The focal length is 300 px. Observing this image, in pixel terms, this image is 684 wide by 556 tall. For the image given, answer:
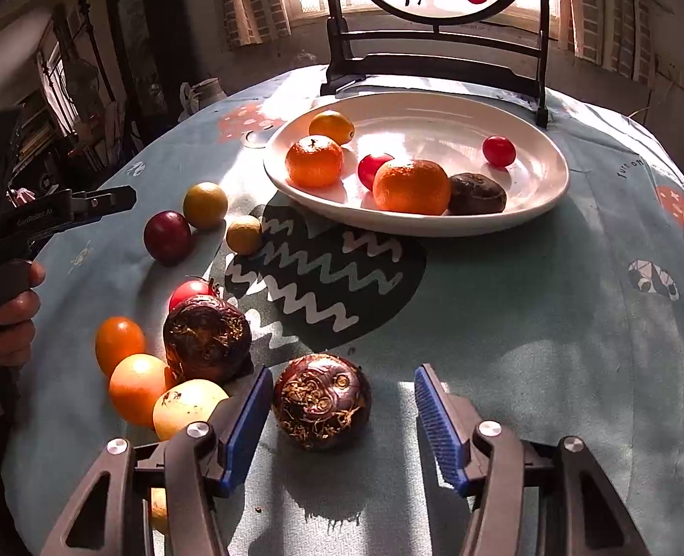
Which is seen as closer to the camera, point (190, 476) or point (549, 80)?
point (190, 476)

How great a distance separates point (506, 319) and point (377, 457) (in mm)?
94

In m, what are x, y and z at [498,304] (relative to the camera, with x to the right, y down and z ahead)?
(0.084, 0.014, 0.145)

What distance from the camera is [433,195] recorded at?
0.156 metres

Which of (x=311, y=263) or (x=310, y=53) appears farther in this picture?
(x=310, y=53)

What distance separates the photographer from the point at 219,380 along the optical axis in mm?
133

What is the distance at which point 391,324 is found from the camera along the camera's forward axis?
151 mm

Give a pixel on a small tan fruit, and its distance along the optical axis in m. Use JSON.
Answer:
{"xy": [244, 234], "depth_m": 0.190}

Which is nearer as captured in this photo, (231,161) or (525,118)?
(231,161)

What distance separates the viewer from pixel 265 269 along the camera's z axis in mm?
189

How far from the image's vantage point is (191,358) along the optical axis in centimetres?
12.5

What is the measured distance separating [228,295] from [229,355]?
0.185 feet

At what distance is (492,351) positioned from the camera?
0.423ft

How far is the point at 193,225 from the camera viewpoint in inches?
8.65

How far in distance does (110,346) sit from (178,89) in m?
1.635

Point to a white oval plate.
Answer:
[540, 191]

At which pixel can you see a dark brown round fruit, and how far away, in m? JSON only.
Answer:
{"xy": [321, 400], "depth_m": 0.110}

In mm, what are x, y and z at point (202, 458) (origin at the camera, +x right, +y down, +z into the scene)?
(-38, 48, 64)

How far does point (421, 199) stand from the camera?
15.5 centimetres

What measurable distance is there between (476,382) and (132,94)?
211.8cm
